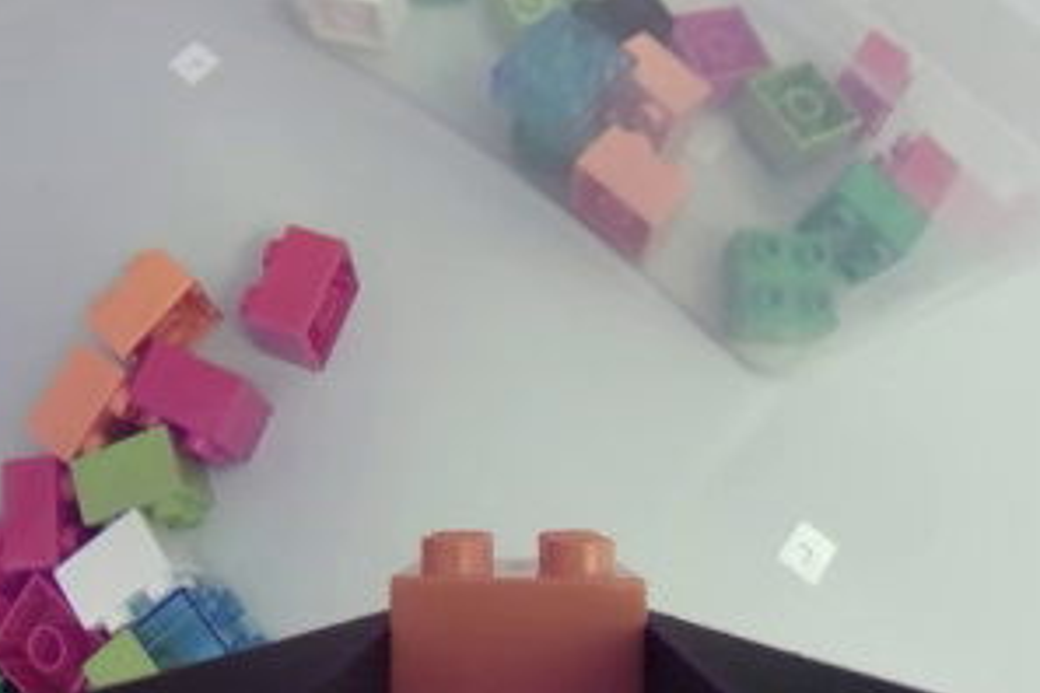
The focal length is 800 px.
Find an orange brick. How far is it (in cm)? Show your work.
Pixel: (516, 635)
Opposite edges: (390, 630), (642, 630)
Apparent span = 642 - 390 = 252 px
Actual span ≈ 3.0 cm
Distance = focal length · actual span / apparent span = 800 · 3.0 / 252 = 9.5 cm
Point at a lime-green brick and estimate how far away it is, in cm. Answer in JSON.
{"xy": [134, 474], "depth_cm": 19.5}
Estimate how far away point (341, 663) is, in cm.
7.4
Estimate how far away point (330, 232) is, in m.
0.251
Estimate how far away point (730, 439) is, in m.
0.243
